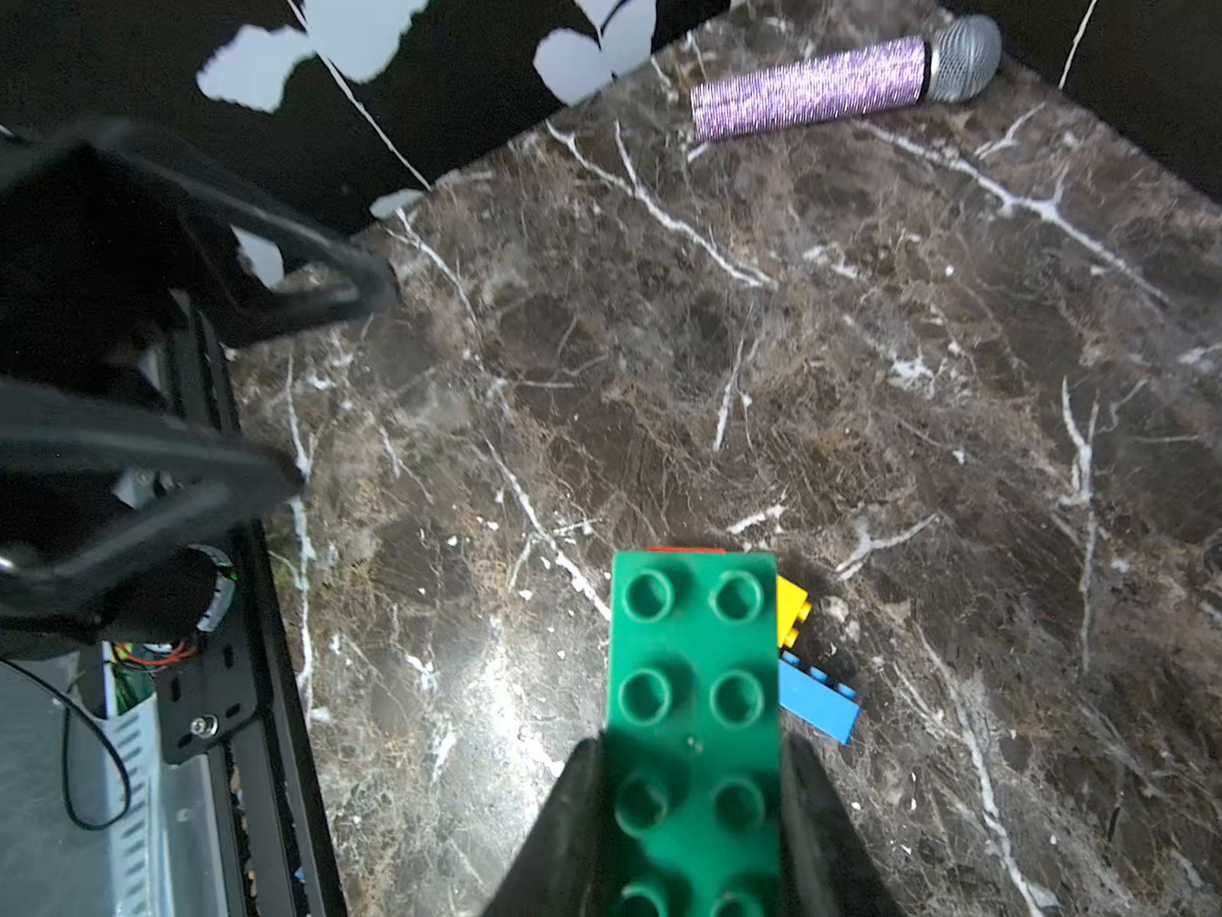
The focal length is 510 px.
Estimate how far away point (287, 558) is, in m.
0.381
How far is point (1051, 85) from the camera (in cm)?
41.6
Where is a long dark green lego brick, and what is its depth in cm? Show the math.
Pixel: (693, 730)
Edges: (606, 734), (779, 734)
Span in pixels = 779 - 606 = 173 px
True span ~ 3.0 cm
Depth = focal length * true span / span in pixels = 510 * 3.0 / 173 = 8.8 cm
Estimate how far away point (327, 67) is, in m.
0.436
